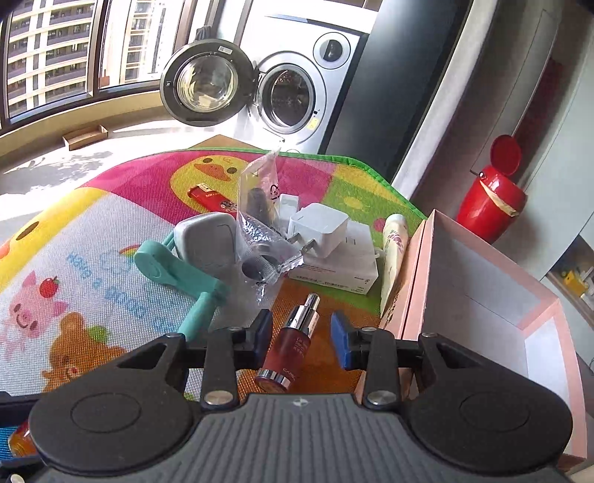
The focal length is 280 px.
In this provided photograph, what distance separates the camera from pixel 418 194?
1310 mm

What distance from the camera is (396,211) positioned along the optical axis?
346 mm

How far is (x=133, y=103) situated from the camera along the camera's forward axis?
57.62 inches

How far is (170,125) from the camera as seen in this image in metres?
1.596

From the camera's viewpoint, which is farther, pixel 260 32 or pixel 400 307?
pixel 260 32

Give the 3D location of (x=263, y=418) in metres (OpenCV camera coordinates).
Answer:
(-0.008, 0.035, 0.050)

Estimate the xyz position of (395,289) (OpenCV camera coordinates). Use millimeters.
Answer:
(75, 31, 211)

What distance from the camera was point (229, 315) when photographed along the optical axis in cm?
17.9

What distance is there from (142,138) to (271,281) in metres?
1.709

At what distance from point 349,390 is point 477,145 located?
1.297 m

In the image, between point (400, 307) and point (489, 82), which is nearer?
point (400, 307)

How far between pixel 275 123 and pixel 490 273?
4.517 ft

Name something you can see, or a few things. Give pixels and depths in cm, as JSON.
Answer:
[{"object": "flat white carton", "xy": [342, 264], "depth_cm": 21.3}, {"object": "white plug adapter", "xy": [319, 230], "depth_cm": 18.8}, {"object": "cream tube", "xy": [394, 245], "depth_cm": 23.0}, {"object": "open pink cardboard box", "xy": [483, 290], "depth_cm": 24.8}, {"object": "red lighter", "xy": [212, 197], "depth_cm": 24.6}, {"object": "grey rounded case", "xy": [208, 242], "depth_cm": 18.0}]

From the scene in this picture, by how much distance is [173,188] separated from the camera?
0.254 m

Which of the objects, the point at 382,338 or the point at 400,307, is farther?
the point at 400,307

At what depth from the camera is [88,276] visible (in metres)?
0.156

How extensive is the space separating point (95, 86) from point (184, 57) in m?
0.797

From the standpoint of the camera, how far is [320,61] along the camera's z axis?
3.399 ft
